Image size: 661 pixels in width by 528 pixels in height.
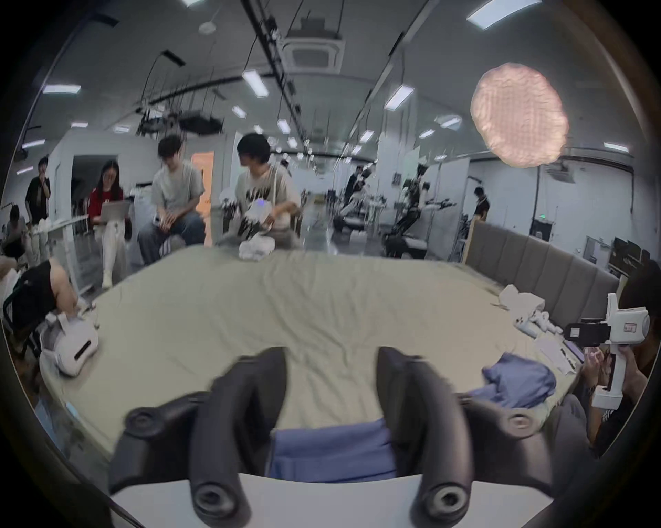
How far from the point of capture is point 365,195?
4.349 metres

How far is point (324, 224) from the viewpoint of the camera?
5131 millimetres

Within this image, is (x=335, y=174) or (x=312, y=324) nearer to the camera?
(x=312, y=324)

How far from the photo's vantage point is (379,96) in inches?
189.60

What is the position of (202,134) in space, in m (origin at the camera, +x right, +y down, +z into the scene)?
(-4.709, -4.762, 5.075)

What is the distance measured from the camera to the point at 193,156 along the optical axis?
17.605 ft

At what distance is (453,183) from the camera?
265.7cm

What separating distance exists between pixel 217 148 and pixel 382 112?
6.046m

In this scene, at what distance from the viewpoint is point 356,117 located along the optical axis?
6.108 meters

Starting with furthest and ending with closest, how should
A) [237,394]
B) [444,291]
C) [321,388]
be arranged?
[444,291] > [321,388] > [237,394]

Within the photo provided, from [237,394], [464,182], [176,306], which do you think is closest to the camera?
[237,394]

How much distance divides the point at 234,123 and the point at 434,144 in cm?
773.3

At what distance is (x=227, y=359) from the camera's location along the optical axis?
352mm

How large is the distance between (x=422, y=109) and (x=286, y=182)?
23.212ft

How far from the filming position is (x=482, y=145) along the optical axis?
5.125 m

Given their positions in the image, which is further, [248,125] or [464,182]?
[248,125]

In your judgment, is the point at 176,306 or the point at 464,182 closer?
the point at 176,306

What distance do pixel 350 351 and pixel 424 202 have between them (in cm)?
276.3

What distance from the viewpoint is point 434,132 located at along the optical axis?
229.00 inches

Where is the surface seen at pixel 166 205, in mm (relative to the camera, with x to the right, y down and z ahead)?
(-1411, -504, 1227)

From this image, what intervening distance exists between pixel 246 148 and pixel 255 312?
1091mm

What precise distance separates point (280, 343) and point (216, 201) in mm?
7388

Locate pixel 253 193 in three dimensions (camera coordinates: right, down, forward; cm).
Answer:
(-55.0, -50.8, 126.3)
